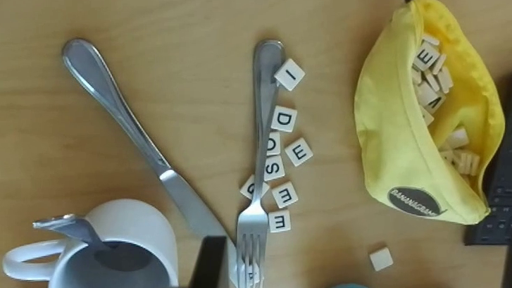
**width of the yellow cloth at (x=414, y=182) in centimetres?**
In reality, the yellow cloth at (x=414, y=182) is 12.2 centimeters wide.

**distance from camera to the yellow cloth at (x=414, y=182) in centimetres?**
The camera depth at the yellow cloth at (x=414, y=182) is 41.7 centimeters.

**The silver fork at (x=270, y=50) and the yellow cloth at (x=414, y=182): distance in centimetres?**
The yellow cloth at (x=414, y=182) lies at a distance from the silver fork at (x=270, y=50) of about 15.5 centimeters.

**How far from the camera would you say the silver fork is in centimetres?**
Looking through the camera, the silver fork is about 40.0 centimeters away.

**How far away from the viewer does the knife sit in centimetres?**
Looking through the camera, the knife is about 37.9 centimeters away.

